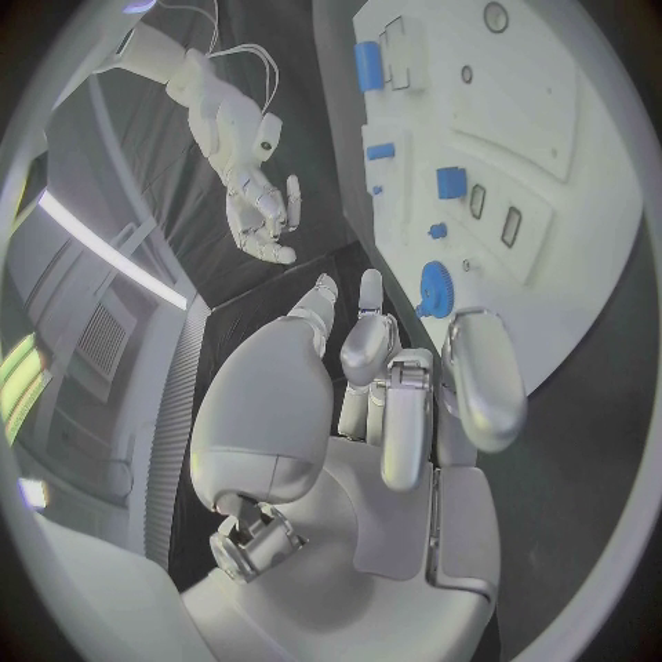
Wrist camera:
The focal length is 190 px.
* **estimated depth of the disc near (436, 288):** 21 centimeters.
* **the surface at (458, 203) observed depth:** 14 centimeters.
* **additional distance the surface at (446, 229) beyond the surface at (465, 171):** 6 centimeters.
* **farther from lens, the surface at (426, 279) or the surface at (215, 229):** The surface at (215, 229).
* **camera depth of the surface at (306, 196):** 108 centimeters.
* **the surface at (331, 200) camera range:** 114 centimeters.
